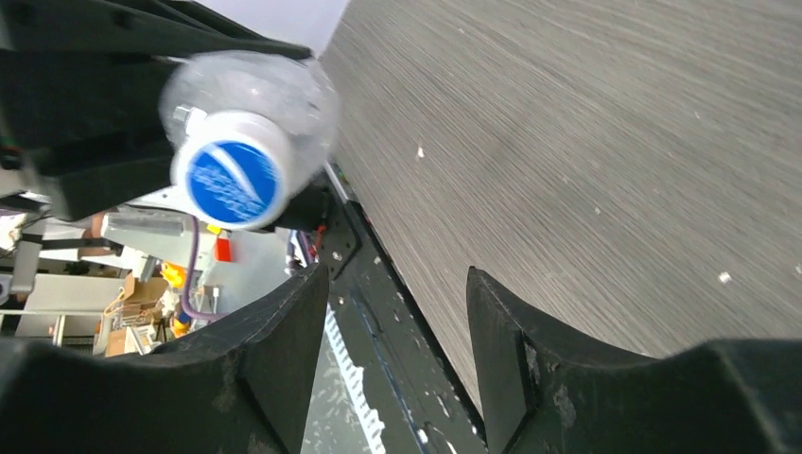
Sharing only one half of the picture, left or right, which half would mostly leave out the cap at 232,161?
right

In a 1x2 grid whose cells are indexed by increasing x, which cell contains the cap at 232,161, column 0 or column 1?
column 0

